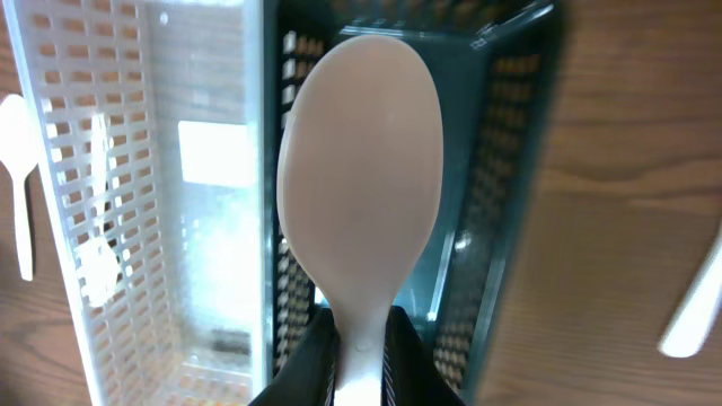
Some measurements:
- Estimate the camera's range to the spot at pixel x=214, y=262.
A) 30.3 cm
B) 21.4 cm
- A
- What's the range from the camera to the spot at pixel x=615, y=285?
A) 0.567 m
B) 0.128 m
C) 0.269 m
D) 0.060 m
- C
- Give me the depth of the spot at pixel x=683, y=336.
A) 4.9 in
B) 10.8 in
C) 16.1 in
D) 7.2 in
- B
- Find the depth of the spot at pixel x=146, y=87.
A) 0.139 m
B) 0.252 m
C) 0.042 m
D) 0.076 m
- B
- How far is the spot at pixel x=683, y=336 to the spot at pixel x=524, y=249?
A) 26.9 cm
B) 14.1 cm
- B
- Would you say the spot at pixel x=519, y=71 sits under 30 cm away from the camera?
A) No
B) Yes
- B
